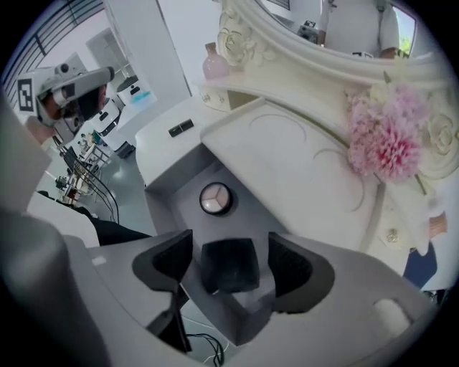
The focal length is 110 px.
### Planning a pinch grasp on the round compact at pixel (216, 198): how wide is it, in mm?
The round compact at pixel (216, 198): about 50mm.

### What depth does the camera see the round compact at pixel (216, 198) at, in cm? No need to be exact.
Approximately 16cm.

